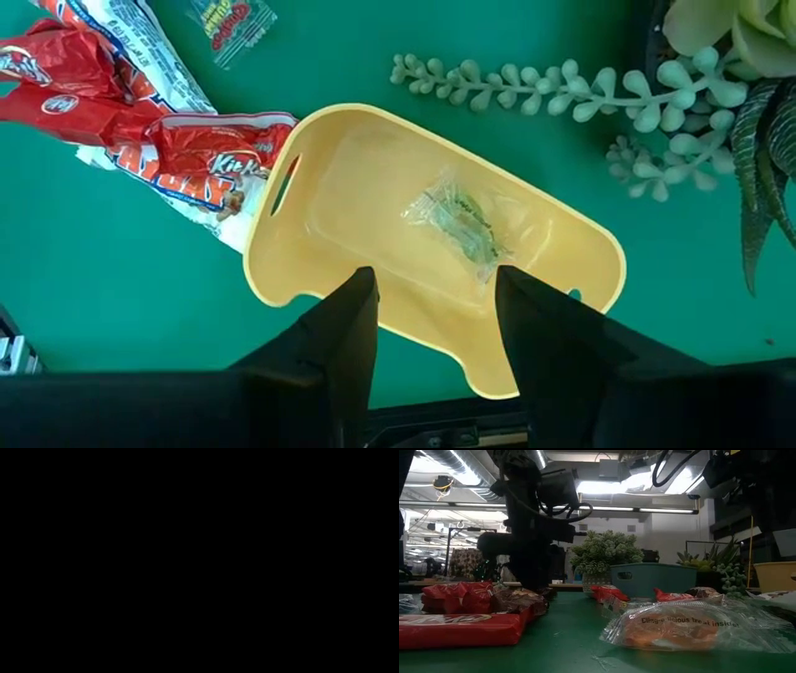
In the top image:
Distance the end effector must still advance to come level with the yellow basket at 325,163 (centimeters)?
Approximately 11.4 cm.
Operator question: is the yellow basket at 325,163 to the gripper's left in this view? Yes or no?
Yes.
